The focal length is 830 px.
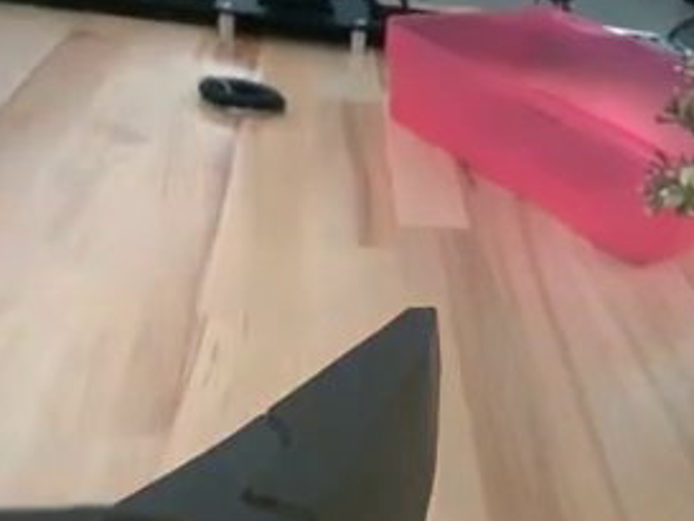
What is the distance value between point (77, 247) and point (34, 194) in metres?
0.06

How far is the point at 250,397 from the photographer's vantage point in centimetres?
33.5

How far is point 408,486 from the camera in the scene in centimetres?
8.5

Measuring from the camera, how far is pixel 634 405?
34.5 centimetres

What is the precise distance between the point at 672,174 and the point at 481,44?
0.37m

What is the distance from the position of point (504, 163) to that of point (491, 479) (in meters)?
0.25

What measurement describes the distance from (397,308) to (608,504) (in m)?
0.14

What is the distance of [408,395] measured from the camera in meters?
0.08

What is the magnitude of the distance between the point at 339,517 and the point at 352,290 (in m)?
0.34

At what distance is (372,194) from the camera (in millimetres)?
490

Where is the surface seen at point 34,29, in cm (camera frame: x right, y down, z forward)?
(-22.7, -17.3, 65.7)

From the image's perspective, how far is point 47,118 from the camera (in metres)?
0.53

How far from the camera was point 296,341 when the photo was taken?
366 mm

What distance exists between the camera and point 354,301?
1.295 ft

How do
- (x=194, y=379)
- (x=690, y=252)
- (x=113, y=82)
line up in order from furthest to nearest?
(x=113, y=82) → (x=690, y=252) → (x=194, y=379)

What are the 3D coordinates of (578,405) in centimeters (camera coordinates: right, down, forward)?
(9.8, 6.2, 34.3)

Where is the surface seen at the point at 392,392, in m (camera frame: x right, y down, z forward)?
(0.005, 0.012, 0.080)

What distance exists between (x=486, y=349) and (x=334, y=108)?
27.7cm

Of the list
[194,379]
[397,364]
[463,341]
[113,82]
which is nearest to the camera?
[397,364]

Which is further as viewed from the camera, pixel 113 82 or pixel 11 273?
pixel 113 82

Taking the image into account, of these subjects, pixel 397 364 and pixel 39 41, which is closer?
pixel 397 364

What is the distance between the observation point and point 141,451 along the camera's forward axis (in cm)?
31.0

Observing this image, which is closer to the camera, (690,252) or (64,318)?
(64,318)
